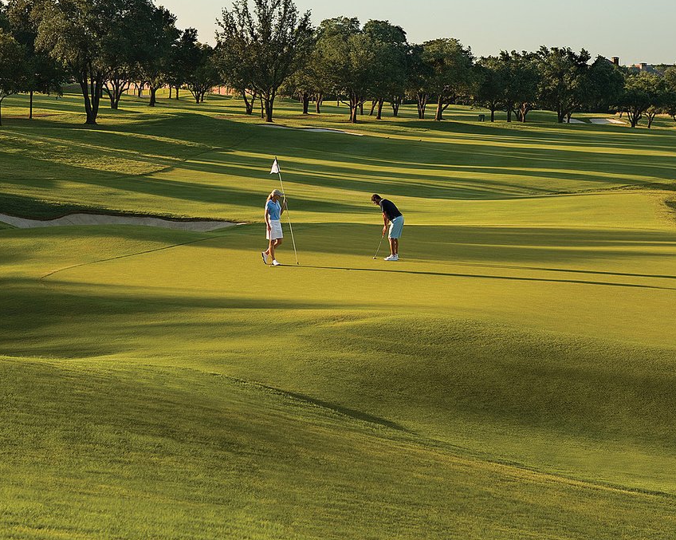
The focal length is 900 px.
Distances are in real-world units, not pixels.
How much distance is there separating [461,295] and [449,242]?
37.3ft

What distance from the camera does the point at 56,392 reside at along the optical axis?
9.94 metres

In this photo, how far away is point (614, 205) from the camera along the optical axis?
49.8 metres

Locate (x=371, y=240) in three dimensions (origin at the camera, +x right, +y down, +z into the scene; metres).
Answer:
(1.17, -1.01, 30.91)

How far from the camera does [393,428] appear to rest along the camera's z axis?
11.9 meters

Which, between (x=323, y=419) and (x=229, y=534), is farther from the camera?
(x=323, y=419)

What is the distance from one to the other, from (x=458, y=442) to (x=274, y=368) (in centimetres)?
325

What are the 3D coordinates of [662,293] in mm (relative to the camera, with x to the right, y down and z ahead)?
(7389, 526, 20408)

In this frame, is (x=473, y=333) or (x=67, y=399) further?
(x=473, y=333)

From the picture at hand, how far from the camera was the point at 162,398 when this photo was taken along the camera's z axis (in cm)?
1068

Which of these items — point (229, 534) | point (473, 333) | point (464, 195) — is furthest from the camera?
point (464, 195)

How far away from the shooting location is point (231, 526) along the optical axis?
708 centimetres

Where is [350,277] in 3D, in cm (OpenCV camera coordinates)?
(31, 20, 2217)

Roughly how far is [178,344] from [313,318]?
103 inches

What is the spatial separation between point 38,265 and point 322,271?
743 cm

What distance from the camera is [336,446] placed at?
1010cm

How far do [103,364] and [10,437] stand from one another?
4318mm

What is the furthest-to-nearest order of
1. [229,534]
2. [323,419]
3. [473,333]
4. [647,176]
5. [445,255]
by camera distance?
[647,176] > [445,255] > [473,333] > [323,419] > [229,534]

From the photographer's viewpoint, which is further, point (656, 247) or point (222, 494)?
point (656, 247)

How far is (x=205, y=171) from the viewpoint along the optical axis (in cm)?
6537

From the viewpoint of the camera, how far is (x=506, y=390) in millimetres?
13635

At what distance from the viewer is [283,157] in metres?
78.7

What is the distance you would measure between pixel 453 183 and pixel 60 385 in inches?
2269
